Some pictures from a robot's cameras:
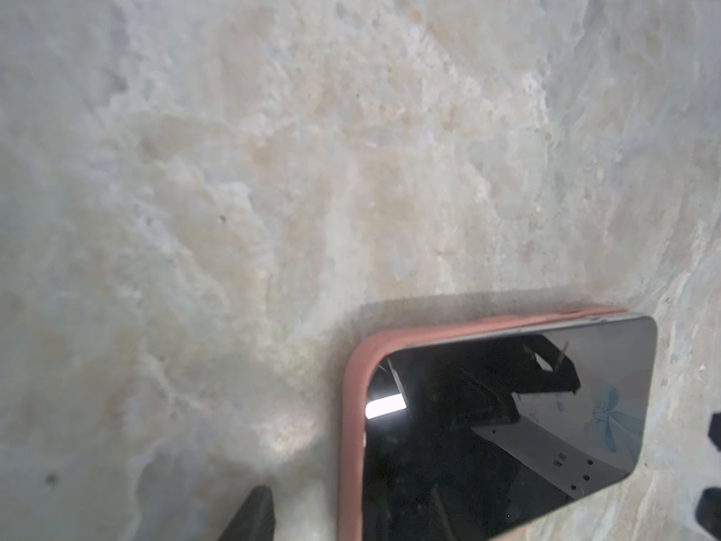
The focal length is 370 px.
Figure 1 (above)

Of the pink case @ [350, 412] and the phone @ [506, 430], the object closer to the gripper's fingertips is the pink case.
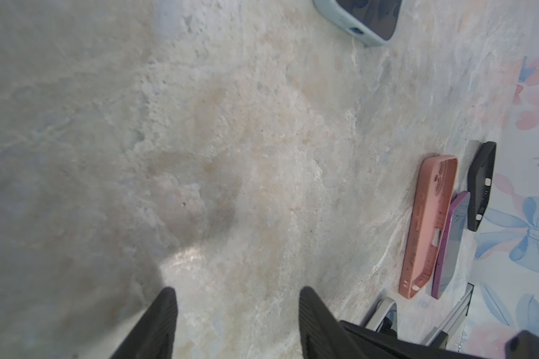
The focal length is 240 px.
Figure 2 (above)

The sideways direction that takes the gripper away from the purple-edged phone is left.
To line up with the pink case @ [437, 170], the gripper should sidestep right.
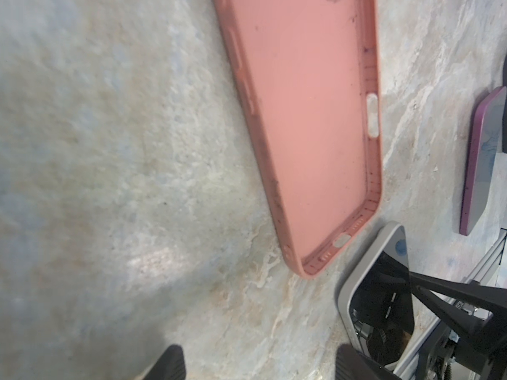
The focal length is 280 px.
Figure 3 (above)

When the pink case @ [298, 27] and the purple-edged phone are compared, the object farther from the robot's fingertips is the purple-edged phone.
